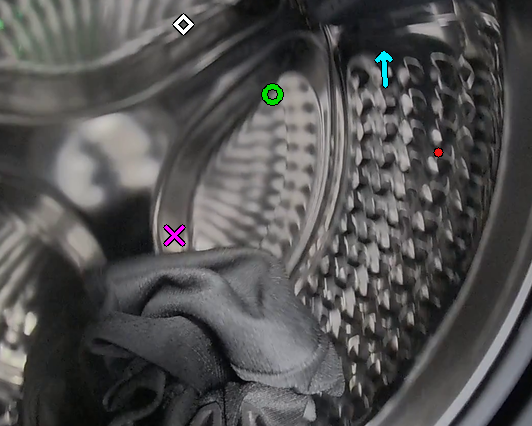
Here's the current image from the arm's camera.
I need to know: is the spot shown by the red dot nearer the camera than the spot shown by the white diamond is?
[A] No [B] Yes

[A]

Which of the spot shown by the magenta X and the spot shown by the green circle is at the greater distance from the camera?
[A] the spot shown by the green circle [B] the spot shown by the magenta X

[A]

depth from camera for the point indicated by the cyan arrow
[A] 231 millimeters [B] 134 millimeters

[A]

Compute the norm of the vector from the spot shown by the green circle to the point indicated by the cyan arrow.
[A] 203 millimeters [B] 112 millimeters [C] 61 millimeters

[B]

